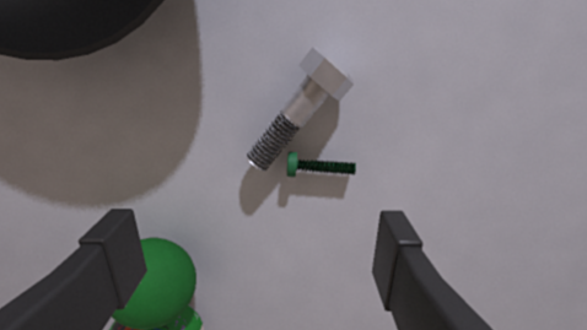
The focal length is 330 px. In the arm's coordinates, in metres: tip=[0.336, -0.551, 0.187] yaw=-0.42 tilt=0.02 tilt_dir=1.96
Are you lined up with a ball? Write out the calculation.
Ball: pixel (160, 286)
Where the gripper would land: (275, 153)
Error right in the image ≈ -0.066 m
Error up in the image ≈ -0.071 m
Image right, in the arm's axes = (cos(yaw), sin(yaw)) = (cos(-0.42), sin(-0.42)) = (0.913, -0.408)
Image up, in the arm's axes = (-sin(yaw), cos(yaw)) = (0.408, 0.913)
Move = error right · image right + error up · image up = -0.066 · (0.913, -0.408) + (-0.071) · (0.408, 0.913) = (-0.089, -0.038) m
Goal = tip + move = (0.336, -0.551) + (-0.089, -0.038) = (0.247, -0.589) m
Length of the move = √((-0.089)² + (-0.038)²) = 0.097 m
Lined up (within 0.02 m)? 0.097 ≥ 0.02, so no
